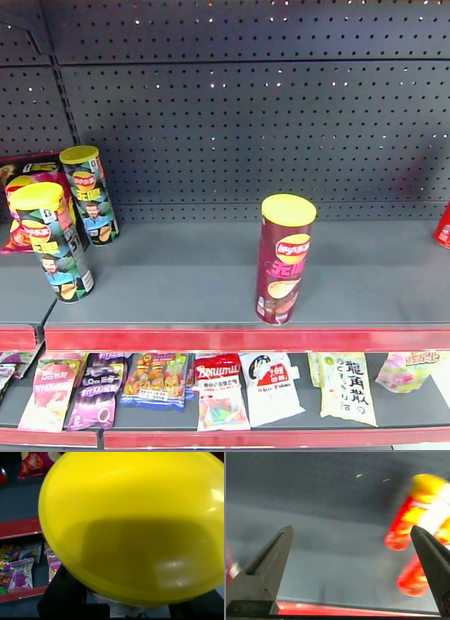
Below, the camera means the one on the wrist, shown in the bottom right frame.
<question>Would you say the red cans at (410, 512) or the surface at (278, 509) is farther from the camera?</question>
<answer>the surface at (278, 509)</answer>
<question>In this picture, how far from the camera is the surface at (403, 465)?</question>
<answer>43.7 centimetres</answer>
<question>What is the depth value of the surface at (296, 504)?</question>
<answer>51.2 centimetres</answer>
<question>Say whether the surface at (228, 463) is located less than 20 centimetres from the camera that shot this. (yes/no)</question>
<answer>no</answer>
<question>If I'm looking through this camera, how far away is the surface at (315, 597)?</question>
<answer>31.9 centimetres</answer>
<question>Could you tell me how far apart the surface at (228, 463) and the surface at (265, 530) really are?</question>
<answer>22.2 centimetres</answer>
